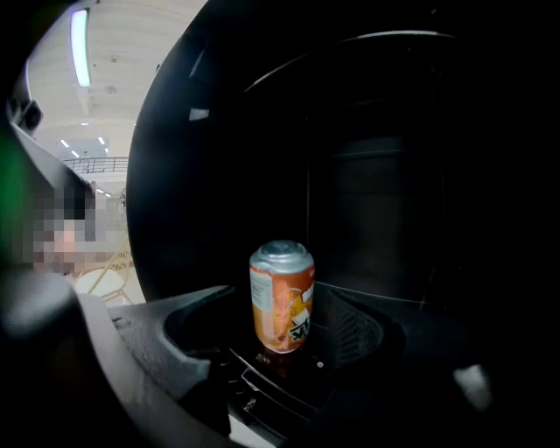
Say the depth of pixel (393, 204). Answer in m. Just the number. 0.205
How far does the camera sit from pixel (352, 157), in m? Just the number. 0.242
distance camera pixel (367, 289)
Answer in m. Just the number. 0.243
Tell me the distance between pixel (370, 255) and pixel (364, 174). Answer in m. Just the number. 0.167
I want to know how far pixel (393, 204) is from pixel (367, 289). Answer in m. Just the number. 0.187
